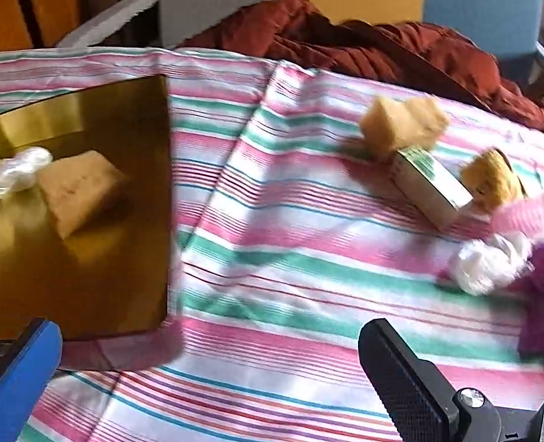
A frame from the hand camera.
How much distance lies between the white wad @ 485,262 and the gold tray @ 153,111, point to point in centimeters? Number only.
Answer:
34.3
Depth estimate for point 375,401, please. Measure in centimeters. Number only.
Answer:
19.1
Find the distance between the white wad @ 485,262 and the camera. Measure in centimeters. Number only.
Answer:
22.9
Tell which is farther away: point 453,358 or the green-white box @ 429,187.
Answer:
green-white box @ 429,187
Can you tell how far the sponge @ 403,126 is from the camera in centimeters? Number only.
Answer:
30.2
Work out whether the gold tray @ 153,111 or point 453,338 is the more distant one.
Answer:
gold tray @ 153,111
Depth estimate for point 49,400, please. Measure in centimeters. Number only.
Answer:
17.2
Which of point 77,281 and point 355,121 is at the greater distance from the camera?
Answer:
point 355,121
